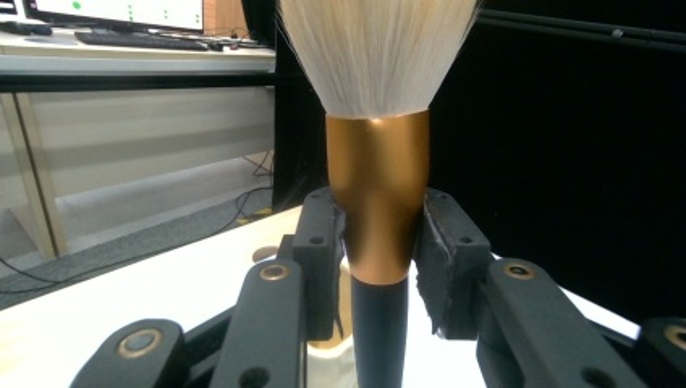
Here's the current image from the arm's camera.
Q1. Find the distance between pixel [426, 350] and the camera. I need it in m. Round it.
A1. I'd say 0.35 metres.

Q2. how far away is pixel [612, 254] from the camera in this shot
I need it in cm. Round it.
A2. Roughly 87 centimetres.

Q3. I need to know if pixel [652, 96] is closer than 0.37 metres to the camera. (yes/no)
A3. No.

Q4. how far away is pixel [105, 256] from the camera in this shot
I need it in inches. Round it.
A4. It's about 53 inches away.

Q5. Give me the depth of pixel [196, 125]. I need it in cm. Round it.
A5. About 148 centimetres from the camera.

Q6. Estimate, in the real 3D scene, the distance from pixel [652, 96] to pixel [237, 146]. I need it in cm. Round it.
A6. The distance is about 150 centimetres.

